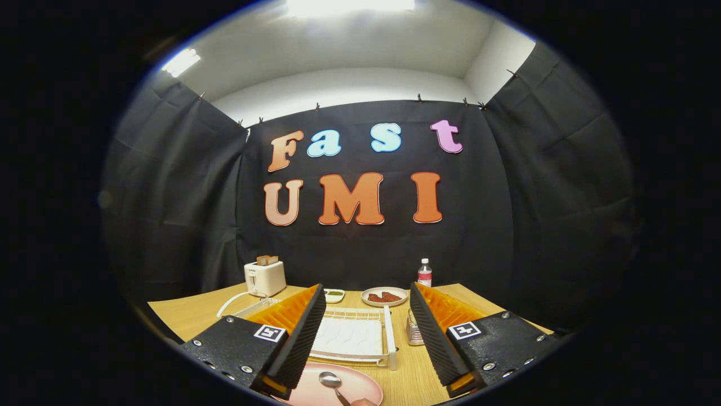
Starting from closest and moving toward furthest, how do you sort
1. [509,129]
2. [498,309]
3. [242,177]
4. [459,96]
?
[498,309]
[509,129]
[242,177]
[459,96]

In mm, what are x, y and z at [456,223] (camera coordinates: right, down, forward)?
(449, 73, 833)

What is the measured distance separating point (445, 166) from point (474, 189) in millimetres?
204

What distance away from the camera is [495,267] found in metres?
0.758

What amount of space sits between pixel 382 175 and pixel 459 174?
1.350 feet

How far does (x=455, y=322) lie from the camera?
0.075 metres

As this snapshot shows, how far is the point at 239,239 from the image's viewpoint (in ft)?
3.103

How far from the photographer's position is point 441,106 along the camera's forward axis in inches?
37.77

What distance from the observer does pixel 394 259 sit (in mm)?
841

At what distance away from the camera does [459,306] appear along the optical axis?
0.297 feet

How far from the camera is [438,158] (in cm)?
89.8

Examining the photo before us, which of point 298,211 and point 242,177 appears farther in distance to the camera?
point 242,177

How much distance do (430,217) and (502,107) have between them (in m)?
1.008

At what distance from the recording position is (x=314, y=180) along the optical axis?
95.6cm

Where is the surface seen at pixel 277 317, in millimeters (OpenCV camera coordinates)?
(-52, 72, 82)

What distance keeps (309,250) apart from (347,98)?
132.7cm

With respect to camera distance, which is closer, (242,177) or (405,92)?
(242,177)

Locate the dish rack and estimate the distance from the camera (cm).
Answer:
(352,337), 34.4 cm

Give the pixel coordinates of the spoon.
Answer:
(333,384)
